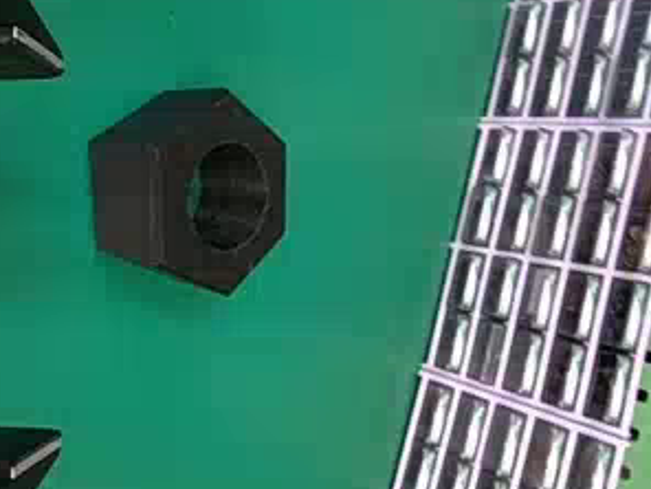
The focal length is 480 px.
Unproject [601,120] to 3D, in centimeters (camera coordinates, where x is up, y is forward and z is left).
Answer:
(14.4, 57.1, -31.8)

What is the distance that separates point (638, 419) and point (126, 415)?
0.64 metres

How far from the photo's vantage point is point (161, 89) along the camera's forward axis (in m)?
0.24

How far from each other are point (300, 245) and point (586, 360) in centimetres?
36.8

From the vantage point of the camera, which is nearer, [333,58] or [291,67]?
[291,67]

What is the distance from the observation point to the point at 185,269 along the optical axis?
209 mm

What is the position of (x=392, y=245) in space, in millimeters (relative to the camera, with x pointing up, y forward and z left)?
(-1, 497, -68)

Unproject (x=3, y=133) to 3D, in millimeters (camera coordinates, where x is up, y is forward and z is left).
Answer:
(45, 182, 130)

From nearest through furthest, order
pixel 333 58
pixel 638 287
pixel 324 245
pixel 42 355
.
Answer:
pixel 42 355 → pixel 333 58 → pixel 324 245 → pixel 638 287

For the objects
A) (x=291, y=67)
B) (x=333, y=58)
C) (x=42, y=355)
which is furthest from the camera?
(x=333, y=58)

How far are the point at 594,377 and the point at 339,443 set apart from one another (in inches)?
11.24

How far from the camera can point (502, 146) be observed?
0.62 metres

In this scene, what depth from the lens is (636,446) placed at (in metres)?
0.62

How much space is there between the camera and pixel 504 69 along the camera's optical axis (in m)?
0.64

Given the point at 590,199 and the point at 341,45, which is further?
the point at 590,199

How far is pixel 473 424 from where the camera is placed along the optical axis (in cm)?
57.5

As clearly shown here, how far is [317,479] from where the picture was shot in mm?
446

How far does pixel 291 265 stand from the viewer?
357mm

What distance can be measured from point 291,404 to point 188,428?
0.11 m

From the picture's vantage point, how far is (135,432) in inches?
10.21

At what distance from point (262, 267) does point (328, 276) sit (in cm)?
8.8

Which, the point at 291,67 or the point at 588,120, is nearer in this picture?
the point at 291,67

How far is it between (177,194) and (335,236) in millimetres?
215
